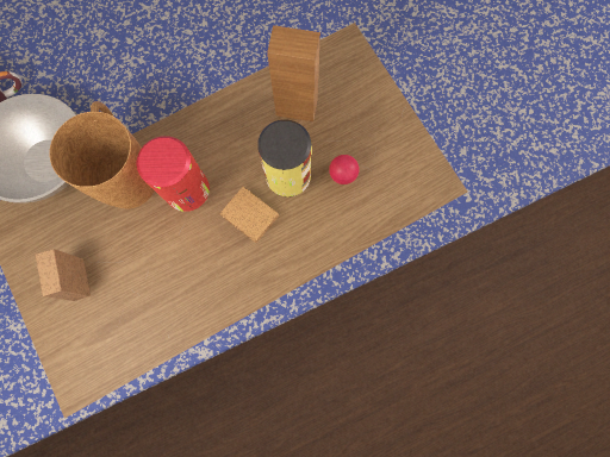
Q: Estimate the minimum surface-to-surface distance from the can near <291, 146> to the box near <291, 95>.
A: 5.9 centimeters
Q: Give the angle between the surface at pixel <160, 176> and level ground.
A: 2°
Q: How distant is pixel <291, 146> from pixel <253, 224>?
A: 14.1 centimeters
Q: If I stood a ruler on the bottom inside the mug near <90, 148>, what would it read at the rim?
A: 12.4 centimeters
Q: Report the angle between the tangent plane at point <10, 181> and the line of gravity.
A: 48°
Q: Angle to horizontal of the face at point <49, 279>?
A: 0°
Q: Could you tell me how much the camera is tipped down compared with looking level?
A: 77°
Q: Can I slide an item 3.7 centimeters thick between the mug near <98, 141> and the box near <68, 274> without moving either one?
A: Yes
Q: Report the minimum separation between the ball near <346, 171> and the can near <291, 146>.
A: 2.6 centimeters
